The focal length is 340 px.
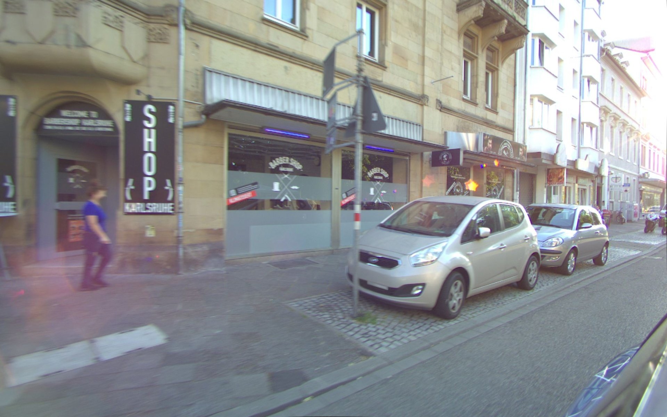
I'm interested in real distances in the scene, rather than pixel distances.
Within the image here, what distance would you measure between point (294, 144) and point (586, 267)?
7901mm

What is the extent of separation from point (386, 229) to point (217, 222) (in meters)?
3.43

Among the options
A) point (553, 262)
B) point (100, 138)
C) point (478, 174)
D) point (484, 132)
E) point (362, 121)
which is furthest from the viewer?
point (478, 174)

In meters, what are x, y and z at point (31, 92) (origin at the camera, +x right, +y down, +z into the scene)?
(-5.18, -1.88, 6.00)

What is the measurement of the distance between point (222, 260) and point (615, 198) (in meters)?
31.4

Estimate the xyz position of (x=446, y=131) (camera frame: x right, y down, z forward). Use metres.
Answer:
(4.05, -2.44, 11.92)

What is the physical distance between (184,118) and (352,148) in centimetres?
431

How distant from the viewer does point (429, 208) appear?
5.62 m

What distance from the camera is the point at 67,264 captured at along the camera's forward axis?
616cm

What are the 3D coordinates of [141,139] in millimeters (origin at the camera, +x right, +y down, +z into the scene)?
(-3408, -1140, 6260)

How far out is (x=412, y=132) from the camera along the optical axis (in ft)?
34.7

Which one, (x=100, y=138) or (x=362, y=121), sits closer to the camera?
(x=362, y=121)

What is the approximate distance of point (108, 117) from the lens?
21.2 ft

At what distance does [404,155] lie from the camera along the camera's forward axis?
10.6m

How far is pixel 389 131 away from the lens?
9906 millimetres

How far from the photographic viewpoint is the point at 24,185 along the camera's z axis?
612 cm

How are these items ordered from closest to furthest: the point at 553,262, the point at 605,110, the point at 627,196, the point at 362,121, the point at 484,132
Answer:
1. the point at 362,121
2. the point at 553,262
3. the point at 484,132
4. the point at 605,110
5. the point at 627,196

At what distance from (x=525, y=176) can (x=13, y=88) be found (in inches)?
811

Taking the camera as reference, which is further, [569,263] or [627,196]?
[627,196]

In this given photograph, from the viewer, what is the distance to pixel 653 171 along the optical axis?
34355 millimetres

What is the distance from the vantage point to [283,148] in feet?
34.1

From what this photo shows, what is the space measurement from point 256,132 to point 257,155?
5.79 meters

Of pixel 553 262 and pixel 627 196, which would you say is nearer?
pixel 553 262
